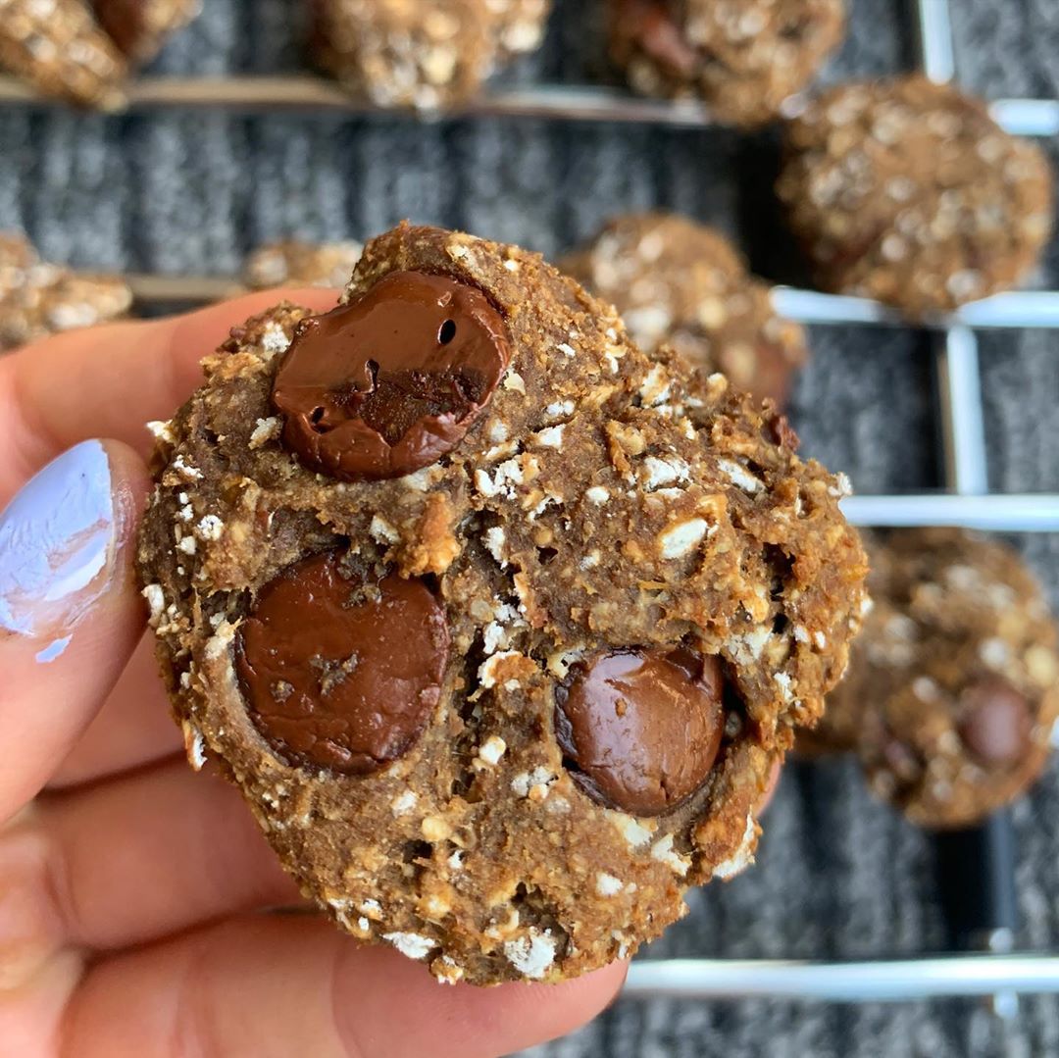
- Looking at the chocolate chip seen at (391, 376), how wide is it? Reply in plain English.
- 22 millimeters wide.
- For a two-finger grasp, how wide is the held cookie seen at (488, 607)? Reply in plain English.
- Just about 66 millimeters.
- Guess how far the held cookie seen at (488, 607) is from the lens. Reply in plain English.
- It's about 156 millimeters away.
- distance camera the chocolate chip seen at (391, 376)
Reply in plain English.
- 152 millimeters, roughly.
